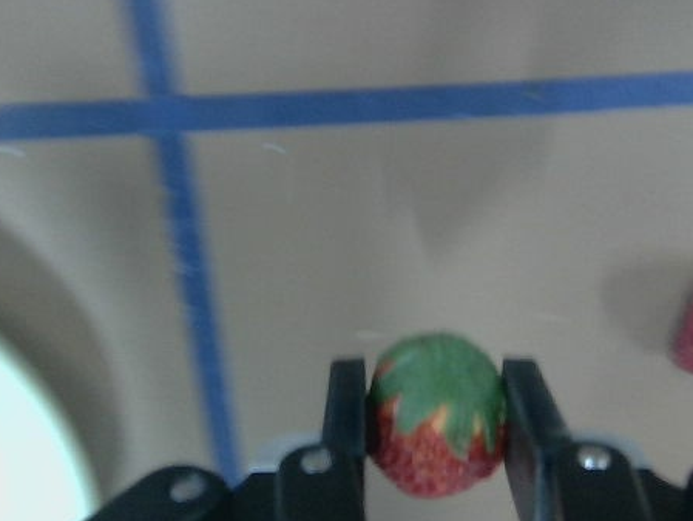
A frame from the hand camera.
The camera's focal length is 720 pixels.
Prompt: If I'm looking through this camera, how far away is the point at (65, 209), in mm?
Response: 189 mm

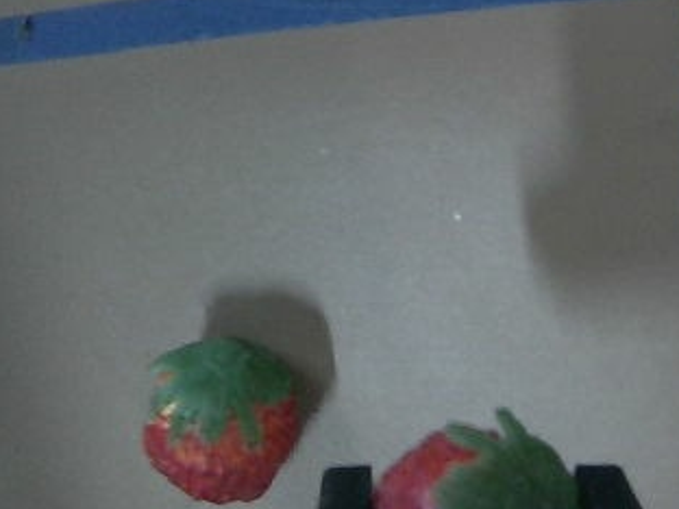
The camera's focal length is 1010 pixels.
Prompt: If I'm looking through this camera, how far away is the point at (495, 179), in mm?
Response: 187 mm

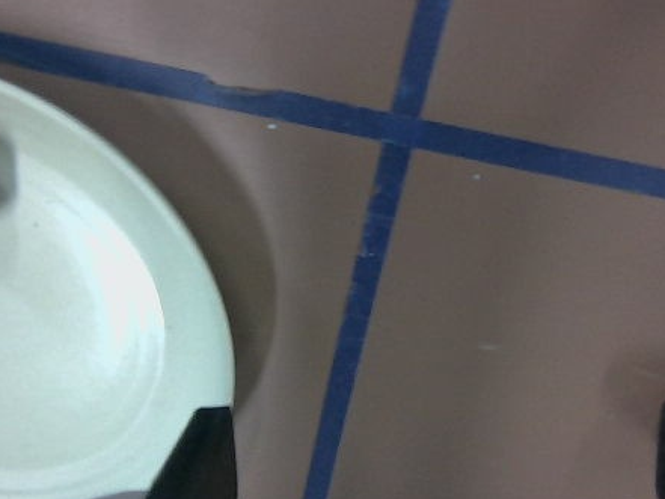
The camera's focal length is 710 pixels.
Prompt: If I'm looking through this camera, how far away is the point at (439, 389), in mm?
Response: 263 mm

